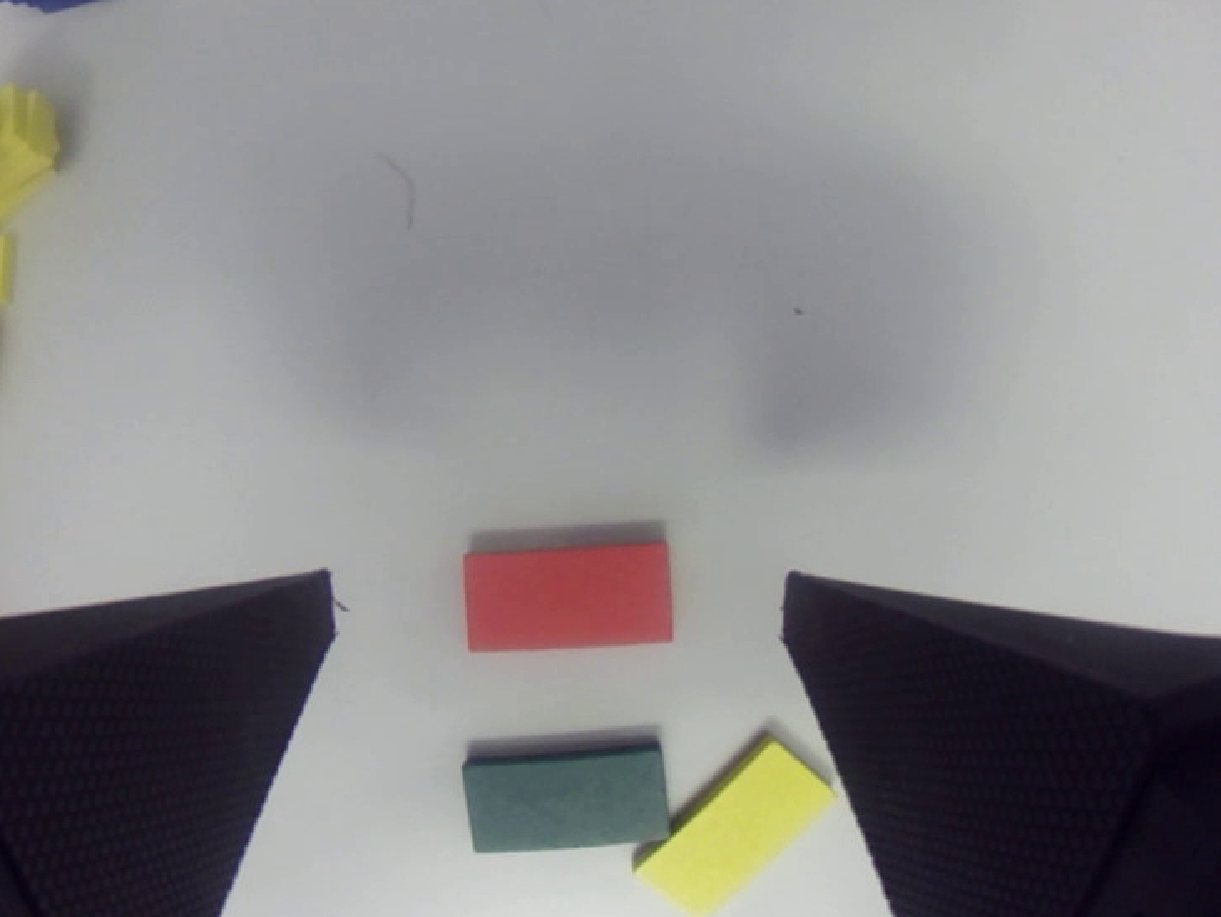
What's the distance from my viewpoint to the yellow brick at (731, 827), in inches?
Roughly 5.5 inches.
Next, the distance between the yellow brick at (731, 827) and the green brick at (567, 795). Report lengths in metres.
Around 0.035 metres.
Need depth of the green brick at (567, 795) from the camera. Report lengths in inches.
The green brick at (567, 795) sits about 5.6 inches away.
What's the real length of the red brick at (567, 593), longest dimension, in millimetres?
I make the red brick at (567, 593) about 41 millimetres.
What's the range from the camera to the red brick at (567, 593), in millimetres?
Close to 151 millimetres.
